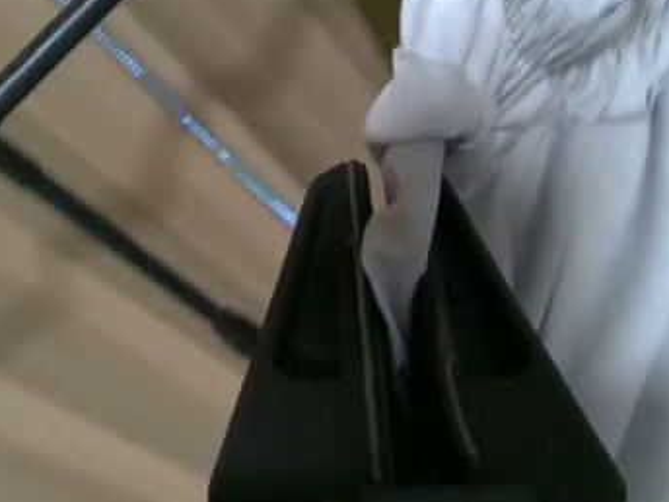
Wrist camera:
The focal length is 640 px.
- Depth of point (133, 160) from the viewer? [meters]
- 0.685 m from the camera.
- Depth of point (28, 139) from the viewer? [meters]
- 0.631 m from the camera.
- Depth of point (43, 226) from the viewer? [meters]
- 0.680 m from the camera.
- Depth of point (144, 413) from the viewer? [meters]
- 0.886 m from the camera.
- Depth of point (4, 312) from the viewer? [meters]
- 0.714 m from the camera.
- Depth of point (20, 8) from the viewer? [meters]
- 0.563 m from the camera.
